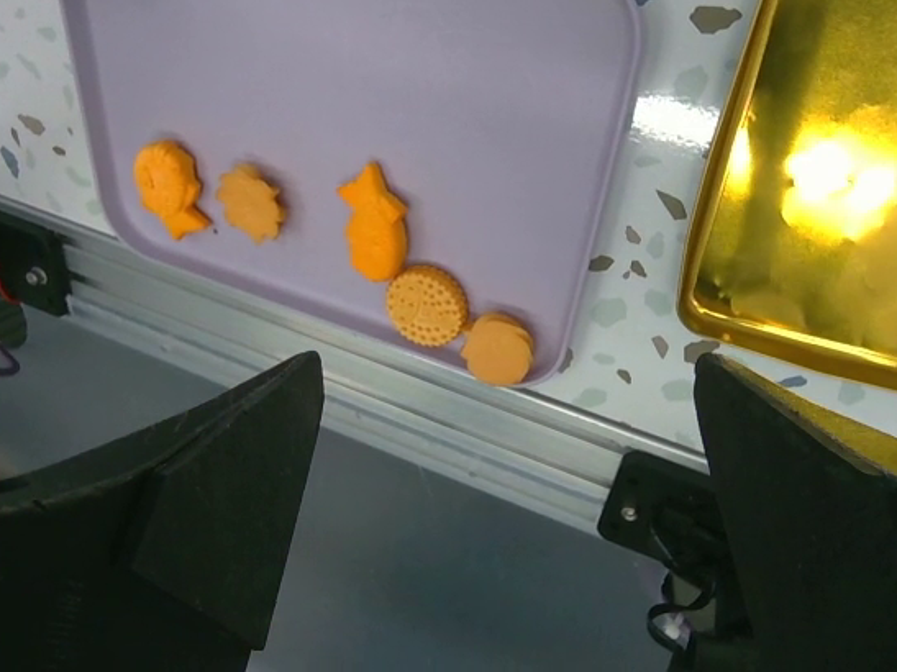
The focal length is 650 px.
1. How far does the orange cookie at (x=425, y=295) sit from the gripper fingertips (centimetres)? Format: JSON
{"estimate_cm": 20.8}
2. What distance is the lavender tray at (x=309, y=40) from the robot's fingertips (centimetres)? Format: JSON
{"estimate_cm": 23.9}
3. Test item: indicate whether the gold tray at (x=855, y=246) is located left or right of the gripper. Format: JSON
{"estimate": "right"}
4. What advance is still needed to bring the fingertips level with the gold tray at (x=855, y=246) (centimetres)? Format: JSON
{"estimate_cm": 11.0}
